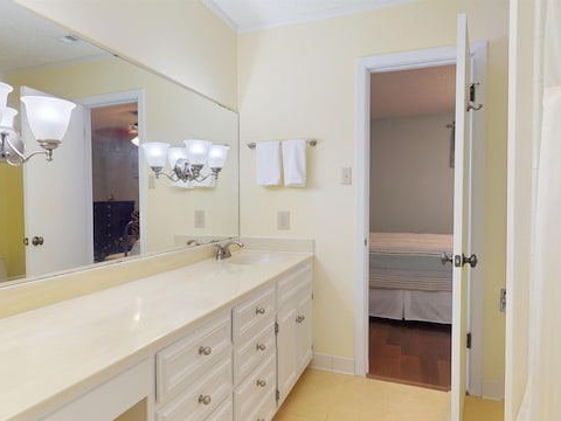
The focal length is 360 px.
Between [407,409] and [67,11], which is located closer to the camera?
[67,11]

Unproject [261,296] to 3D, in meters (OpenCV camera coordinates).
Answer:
(-0.09, 0.40, 1.68)

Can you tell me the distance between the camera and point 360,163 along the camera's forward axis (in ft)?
7.82

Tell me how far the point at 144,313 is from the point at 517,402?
1194 millimetres

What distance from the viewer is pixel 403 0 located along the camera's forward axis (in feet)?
7.50

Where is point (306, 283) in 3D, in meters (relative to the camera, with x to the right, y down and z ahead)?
(0.17, 0.48, 2.38)

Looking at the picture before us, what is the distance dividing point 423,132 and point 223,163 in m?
4.32

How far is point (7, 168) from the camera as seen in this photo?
119 centimetres

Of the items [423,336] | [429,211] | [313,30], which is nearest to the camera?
[313,30]

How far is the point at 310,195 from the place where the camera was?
2530 mm

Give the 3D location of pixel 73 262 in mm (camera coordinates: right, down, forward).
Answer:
(-847, 212, 1428)

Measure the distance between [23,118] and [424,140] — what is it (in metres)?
5.63

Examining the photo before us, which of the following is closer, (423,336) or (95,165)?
(95,165)

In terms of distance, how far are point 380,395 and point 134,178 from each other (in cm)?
191

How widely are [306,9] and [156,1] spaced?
3.32 ft

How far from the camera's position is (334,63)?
2447mm

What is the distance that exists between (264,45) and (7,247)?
6.96 feet

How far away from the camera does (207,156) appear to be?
7.79 feet

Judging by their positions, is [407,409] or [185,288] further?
[407,409]

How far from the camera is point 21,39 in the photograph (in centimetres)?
123

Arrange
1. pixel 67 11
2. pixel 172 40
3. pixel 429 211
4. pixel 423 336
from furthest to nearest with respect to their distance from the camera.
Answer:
1. pixel 429 211
2. pixel 423 336
3. pixel 172 40
4. pixel 67 11

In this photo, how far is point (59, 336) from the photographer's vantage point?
3.25 feet

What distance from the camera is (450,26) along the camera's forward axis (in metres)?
2.22
